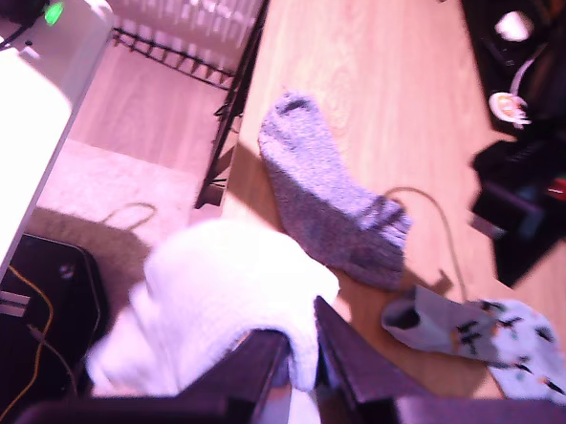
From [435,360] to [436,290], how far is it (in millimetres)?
70

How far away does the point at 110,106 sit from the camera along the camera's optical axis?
124.1 centimetres

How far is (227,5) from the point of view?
1.163 metres

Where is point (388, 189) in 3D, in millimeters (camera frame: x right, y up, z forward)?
(116, 25, 471)

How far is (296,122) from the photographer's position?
0.440 meters

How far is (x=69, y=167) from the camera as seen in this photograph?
112.9 cm

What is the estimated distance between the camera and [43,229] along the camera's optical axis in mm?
1052

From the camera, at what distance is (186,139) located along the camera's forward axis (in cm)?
127.4

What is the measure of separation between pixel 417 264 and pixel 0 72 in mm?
431

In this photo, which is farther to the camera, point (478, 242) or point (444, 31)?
point (444, 31)

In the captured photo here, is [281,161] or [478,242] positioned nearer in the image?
[281,161]

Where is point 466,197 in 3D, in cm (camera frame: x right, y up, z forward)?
(21.5, 1.7, 50.4)

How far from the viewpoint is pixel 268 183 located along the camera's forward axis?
423 mm

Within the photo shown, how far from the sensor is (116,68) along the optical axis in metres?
1.292

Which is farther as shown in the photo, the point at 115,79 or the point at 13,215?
the point at 115,79

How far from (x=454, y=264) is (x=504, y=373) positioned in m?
0.118

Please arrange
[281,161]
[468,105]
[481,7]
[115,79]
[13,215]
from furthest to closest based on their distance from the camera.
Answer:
1. [115,79]
2. [481,7]
3. [468,105]
4. [281,161]
5. [13,215]

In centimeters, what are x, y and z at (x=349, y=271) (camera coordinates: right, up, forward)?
(6.4, -5.7, 41.2)

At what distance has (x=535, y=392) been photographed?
0.428 meters

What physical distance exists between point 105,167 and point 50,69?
79.1 centimetres

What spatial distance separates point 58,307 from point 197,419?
97.5 centimetres

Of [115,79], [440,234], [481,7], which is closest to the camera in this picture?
[440,234]

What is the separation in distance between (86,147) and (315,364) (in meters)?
1.198
